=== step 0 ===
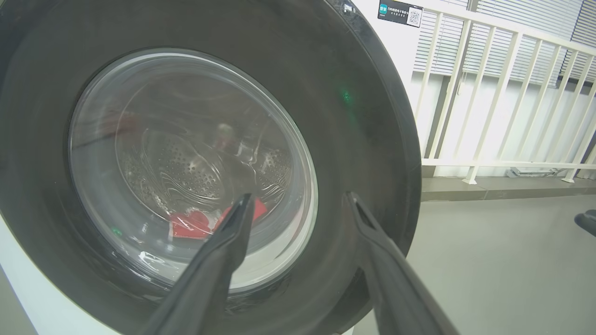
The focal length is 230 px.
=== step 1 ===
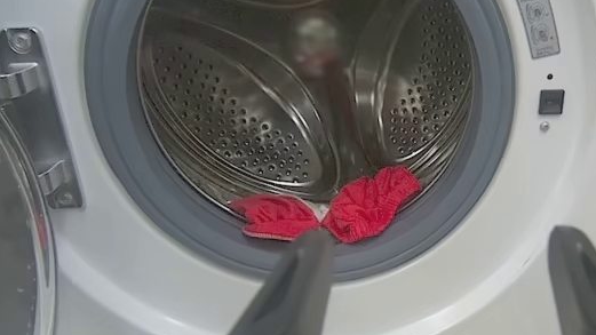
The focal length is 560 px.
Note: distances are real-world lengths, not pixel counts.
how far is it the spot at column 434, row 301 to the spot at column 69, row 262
31.9 cm
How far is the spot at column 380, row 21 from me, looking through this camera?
77.7 cm
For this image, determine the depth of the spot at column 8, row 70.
46.2 cm
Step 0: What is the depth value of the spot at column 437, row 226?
117.3 cm
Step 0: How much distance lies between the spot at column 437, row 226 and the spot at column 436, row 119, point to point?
79.4 cm
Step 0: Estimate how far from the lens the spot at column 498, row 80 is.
142.3 cm
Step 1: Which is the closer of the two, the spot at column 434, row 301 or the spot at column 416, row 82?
the spot at column 434, row 301
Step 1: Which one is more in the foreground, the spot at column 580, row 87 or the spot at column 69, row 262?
the spot at column 580, row 87
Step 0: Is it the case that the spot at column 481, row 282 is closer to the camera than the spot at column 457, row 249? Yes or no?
yes
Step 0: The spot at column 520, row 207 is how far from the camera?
141.8 cm
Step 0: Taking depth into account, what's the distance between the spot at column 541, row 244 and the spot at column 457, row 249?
47.7 cm
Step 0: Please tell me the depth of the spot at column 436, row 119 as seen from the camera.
154.5 cm
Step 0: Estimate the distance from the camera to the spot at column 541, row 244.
104.3 cm
